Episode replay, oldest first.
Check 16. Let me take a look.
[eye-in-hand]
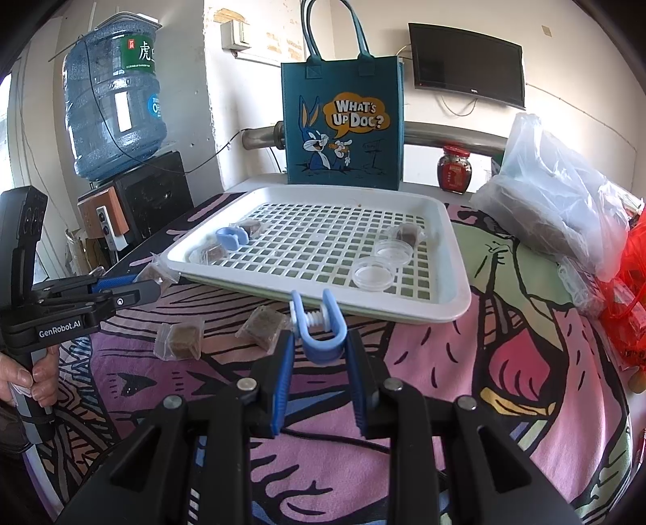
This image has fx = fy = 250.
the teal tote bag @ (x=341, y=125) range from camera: 456 millimetres
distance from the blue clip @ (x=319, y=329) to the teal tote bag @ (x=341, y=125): 476 millimetres
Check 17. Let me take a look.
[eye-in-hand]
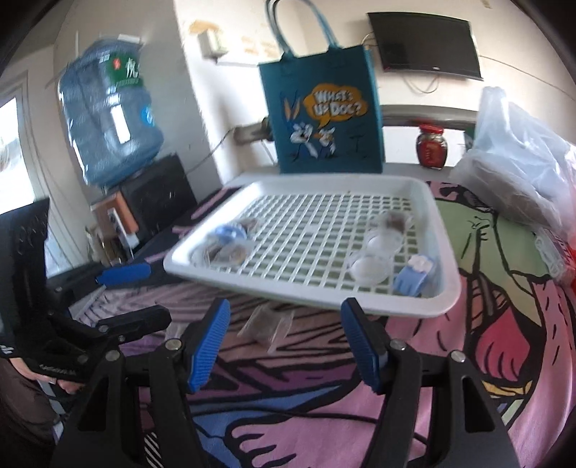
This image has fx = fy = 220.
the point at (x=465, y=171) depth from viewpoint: 283 millimetres
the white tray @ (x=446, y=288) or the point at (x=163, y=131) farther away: the point at (x=163, y=131)
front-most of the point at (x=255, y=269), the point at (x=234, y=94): the point at (x=255, y=269)
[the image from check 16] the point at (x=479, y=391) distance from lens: 134 millimetres
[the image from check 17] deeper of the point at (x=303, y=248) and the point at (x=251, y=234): the point at (x=251, y=234)
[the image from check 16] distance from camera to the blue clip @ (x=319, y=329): 124 millimetres
